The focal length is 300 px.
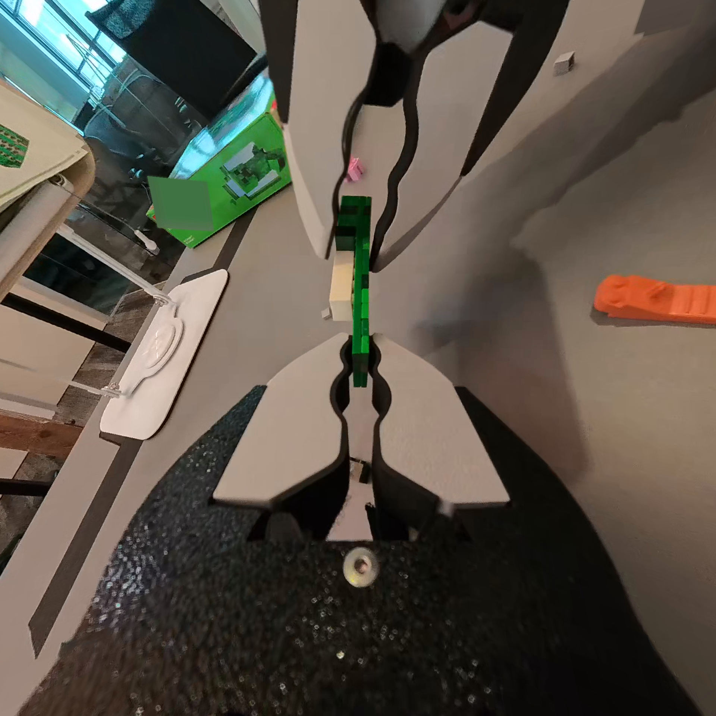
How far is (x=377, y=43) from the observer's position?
0.097 metres

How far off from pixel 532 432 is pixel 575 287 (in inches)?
3.15

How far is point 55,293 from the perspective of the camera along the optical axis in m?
2.770

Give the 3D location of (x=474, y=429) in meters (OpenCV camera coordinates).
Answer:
(0.031, 0.019, 0.081)

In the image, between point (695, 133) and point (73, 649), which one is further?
point (695, 133)

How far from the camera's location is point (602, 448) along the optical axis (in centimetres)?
12.3

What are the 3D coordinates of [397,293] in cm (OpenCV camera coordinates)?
(2.9, -4.7, 22.1)

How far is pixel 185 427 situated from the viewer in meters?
0.293

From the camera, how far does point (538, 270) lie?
0.560 ft

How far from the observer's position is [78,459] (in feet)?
1.285

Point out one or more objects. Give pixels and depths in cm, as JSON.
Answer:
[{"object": "green lego plate", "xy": [362, 295], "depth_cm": 12.7}, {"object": "grey worktop", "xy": [581, 387], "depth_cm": 13.6}, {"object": "green box", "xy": [240, 170], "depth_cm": 39.8}, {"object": "orange brick separator", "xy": [654, 298], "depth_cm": 12.9}]

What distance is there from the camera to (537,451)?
134 mm

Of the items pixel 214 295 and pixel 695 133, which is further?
pixel 214 295

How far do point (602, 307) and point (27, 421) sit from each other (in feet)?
8.398

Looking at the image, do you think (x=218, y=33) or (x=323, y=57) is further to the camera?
(x=218, y=33)

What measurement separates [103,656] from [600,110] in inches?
12.56

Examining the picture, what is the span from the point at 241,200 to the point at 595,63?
40.3cm

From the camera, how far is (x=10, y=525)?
2181mm
